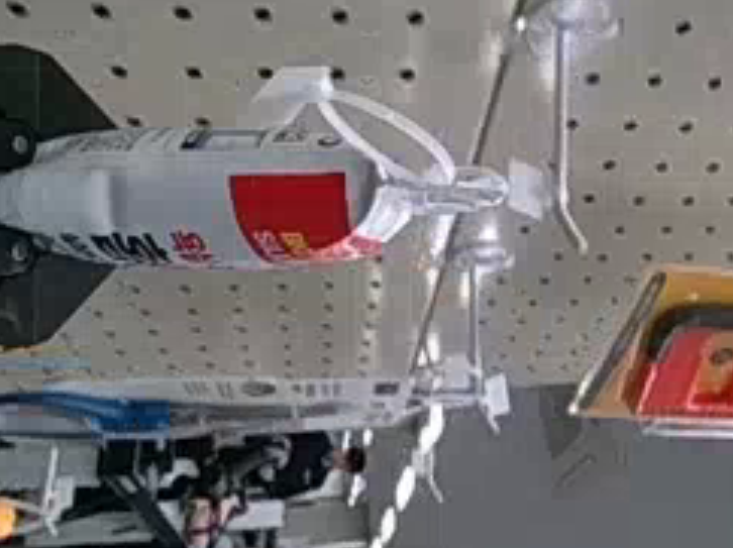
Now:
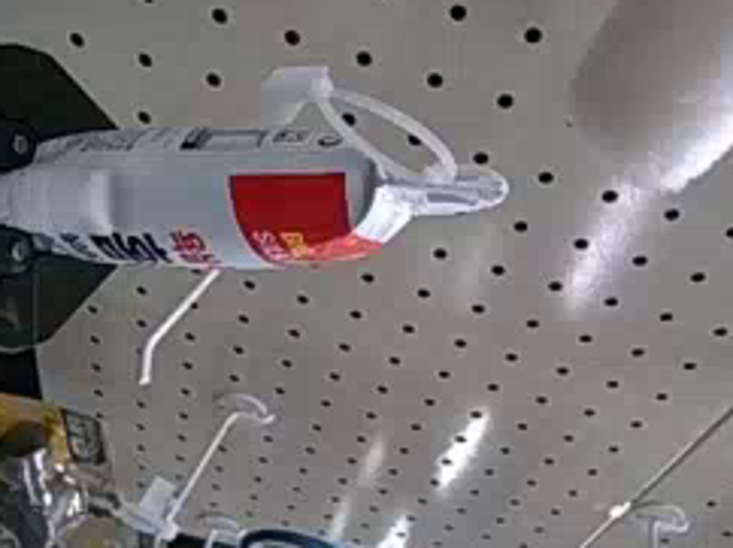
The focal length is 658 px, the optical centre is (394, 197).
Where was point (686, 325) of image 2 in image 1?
[372, 21]
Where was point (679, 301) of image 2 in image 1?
out of view
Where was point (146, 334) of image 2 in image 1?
out of view
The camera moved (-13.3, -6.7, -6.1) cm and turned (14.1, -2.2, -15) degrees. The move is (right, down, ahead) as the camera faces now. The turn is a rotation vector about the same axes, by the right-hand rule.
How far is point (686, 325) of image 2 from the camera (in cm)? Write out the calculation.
In image 1: (372, 21)
Lens distortion: small
With the camera's turn undone = (372, 21) rotated by (-14.1, 2.2, 15) degrees = (421, 189)
Parallax in x = 421 − 686 = -265 px
Pixels from centre = 421 − 394 = 27 px
Depth = (focal length × move right − pixels from centre × move ahead) / parallax = (658 × (-13.3) − 27 × (-6.1)) / (-265) = (-8751.4 − (-164.7)) / (-265) = -8586.7 / (-265) = 32.4 cm
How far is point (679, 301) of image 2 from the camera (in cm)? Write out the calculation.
In image 1: out of view, so can't triangulate
Estimated depth ≈ 31.4 cm
